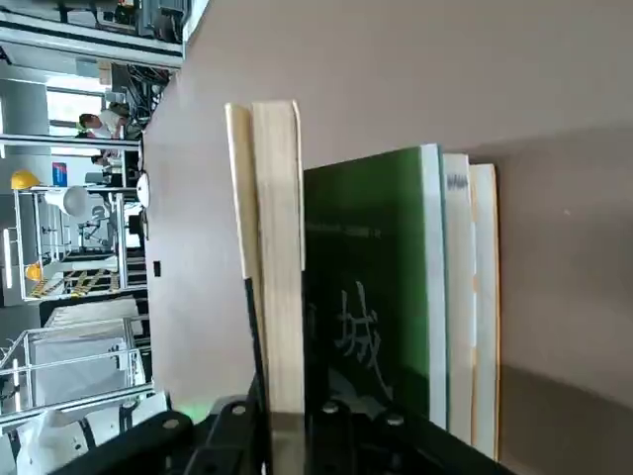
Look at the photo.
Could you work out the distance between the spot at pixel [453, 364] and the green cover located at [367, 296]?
approx. 47 millimeters
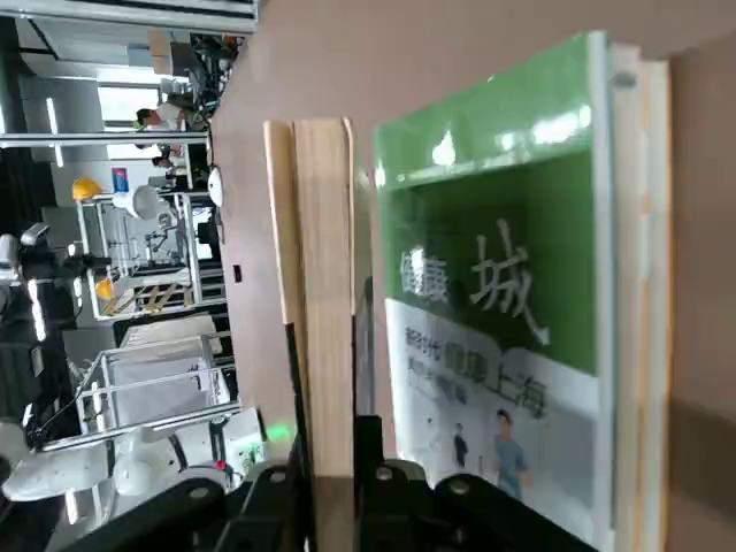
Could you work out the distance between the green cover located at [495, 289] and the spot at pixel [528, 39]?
approx. 127 millimeters
